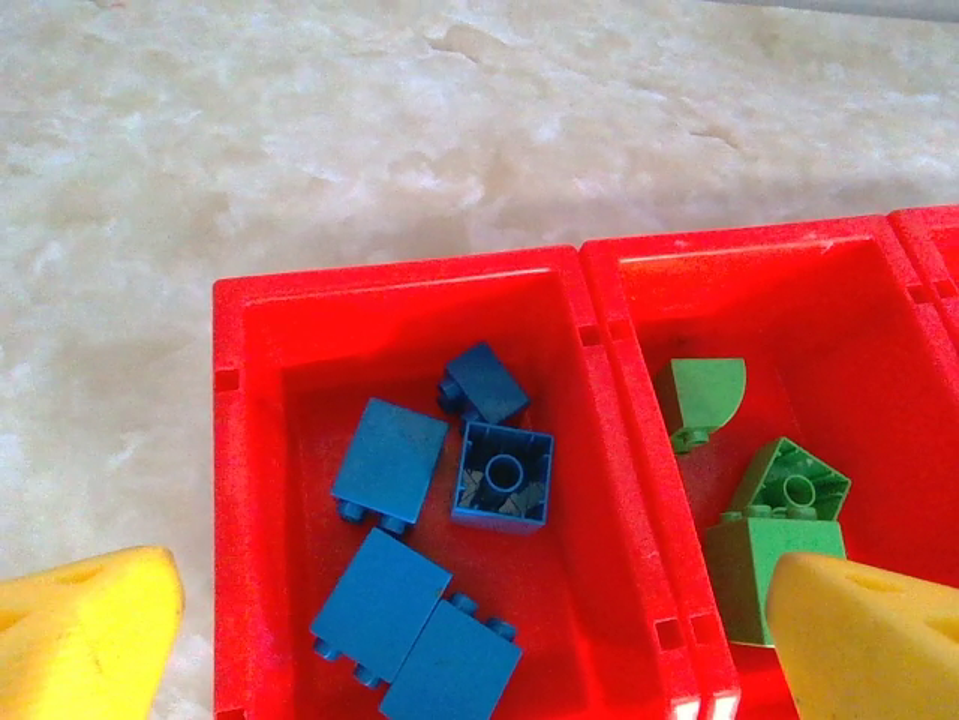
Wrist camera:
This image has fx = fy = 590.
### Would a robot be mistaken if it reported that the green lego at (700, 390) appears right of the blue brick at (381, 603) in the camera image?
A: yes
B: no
B: no

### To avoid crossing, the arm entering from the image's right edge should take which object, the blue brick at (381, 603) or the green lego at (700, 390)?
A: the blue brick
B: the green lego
B: the green lego

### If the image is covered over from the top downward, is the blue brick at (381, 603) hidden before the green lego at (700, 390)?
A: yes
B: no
B: no

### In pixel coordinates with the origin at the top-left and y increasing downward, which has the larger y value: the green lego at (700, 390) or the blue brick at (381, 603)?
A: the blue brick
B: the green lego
A: the blue brick

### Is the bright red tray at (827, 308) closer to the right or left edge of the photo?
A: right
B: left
A: right

